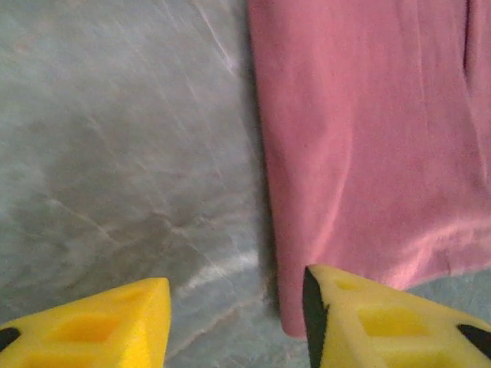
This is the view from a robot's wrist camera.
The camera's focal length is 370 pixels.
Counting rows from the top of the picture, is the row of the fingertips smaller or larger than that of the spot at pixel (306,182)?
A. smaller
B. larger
B
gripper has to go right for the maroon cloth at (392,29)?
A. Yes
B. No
A
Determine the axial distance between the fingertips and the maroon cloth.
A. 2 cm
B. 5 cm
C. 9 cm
C
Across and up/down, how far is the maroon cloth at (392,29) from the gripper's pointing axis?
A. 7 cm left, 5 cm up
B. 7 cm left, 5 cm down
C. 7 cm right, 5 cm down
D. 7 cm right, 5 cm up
D
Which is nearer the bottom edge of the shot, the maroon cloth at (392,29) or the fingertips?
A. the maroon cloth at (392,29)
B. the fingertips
B
